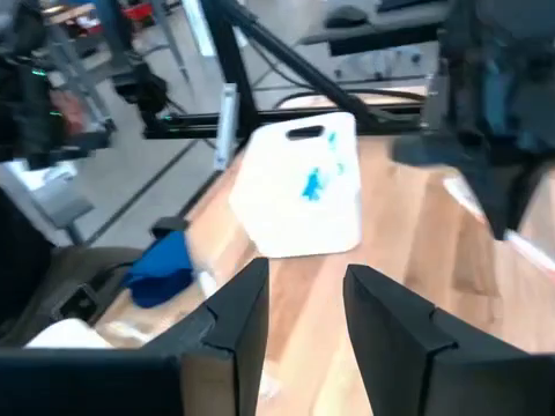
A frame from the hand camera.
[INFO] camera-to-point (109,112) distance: 3.43 meters.
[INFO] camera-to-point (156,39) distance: 4.35 meters.
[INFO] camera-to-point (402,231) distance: 0.43 meters.
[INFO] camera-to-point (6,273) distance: 0.72 meters.
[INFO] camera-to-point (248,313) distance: 0.07 meters.
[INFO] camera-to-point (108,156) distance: 2.93 meters.
